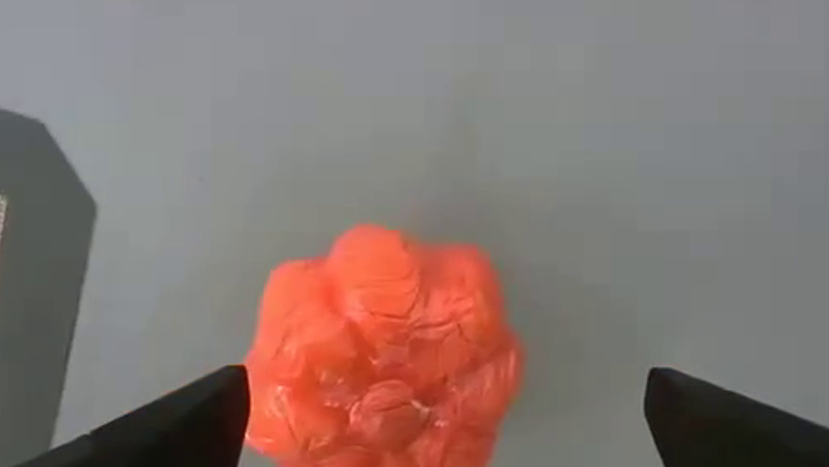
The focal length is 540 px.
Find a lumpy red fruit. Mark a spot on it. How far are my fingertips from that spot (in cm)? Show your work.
Where the fingertips would meet: pixel (452, 390), depth ≈ 11.0 cm
Lumpy red fruit: pixel (384, 362), depth ≈ 11.8 cm
Ahead = object depth - fingertip depth = 11.8 - 11.0 = 0.8 cm
Right of the fingertips ≈ -1.4 cm
Down from the fingertips ≈ -0.4 cm
Distance = sqrt(ahead^2 + right^2 + down^2) = sqrt(0.8^2 + (-1.4)^2 + (-0.4)^2) = 1.7 cm
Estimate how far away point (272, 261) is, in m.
0.158
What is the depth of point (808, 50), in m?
0.167
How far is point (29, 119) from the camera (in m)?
0.144
